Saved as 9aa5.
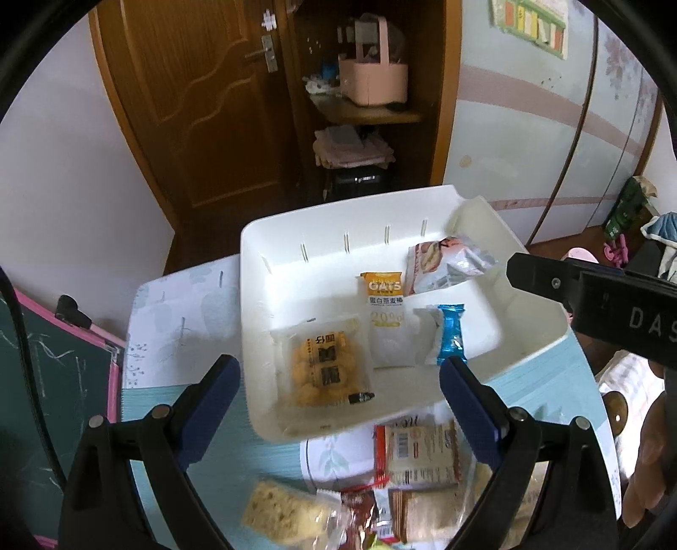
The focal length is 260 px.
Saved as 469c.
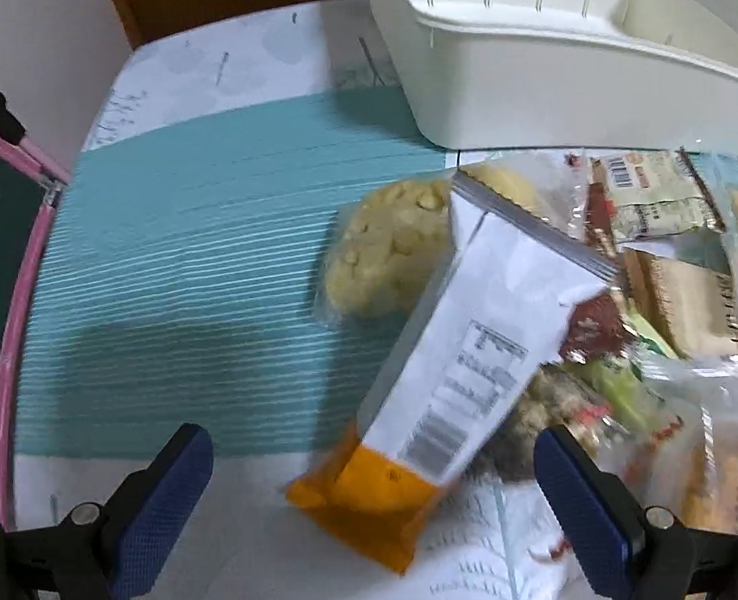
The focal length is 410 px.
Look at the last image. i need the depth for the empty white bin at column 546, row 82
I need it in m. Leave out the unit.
0.173
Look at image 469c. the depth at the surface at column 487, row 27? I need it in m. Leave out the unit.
0.144
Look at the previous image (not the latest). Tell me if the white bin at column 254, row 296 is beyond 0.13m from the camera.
Yep.
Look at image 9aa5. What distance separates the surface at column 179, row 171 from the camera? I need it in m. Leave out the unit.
1.089
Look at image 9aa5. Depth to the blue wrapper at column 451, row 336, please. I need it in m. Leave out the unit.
0.255
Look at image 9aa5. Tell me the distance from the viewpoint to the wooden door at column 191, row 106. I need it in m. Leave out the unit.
0.841
